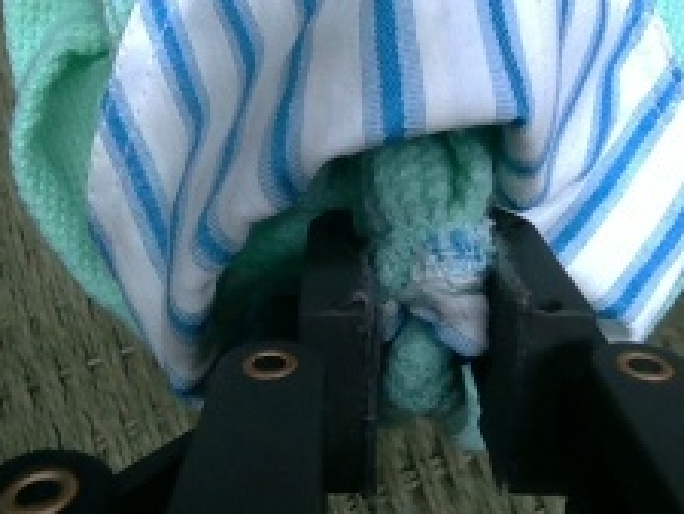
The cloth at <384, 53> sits 2.9 inches from the camera.
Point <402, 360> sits 3.6 inches from the camera.
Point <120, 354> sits 9.1 inches from the camera.
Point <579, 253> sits 3.8 inches from the camera.
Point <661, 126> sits 3.7 inches from the camera.
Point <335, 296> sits 3.1 inches from the camera.
